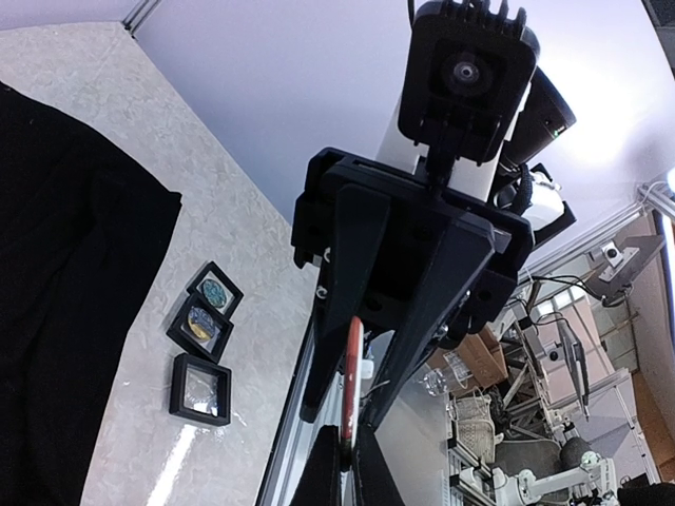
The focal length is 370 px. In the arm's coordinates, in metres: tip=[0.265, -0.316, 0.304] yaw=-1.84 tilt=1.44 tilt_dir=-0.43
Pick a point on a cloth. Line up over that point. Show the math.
Cloth: at (88, 220)
Where the gripper would land: (72, 490)
Offset right in the picture ≈ -0.112 m (measured in the arm's xy plane; from this camera angle, the point appears right of the landing spot)
Offset up in the picture ≈ 0.254 m
Picture right, in the arm's axes = (cos(yaw), sin(yaw)) = (cos(-1.84), sin(-1.84)) = (-0.266, -0.964)
Picture up, in the arm's axes = (-sin(yaw), cos(yaw)) = (0.964, -0.266)
Move = offset right × picture right + offset up × picture up = -0.112 × (-0.266, -0.964) + 0.254 × (0.964, -0.266) = (0.275, 0.040) m
New position = tip + move = (0.265, -0.316) + (0.275, 0.040) = (0.540, -0.276) m
Distance to move = √(0.275² + 0.040²) = 0.278 m
Lined up before moving (within 0.02 m)? 0.278 ≥ 0.02, so no
